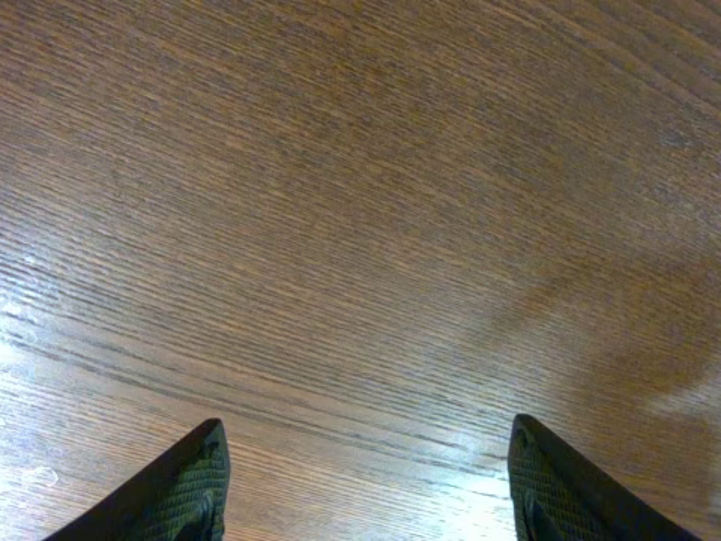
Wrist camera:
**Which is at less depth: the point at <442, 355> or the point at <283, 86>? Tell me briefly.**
That's the point at <283, 86>.

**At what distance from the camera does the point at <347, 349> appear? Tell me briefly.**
Its depth is about 180 mm.

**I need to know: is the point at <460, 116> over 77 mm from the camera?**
yes

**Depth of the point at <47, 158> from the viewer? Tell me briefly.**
That's 153 mm.

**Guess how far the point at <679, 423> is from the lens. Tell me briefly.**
196 mm from the camera.

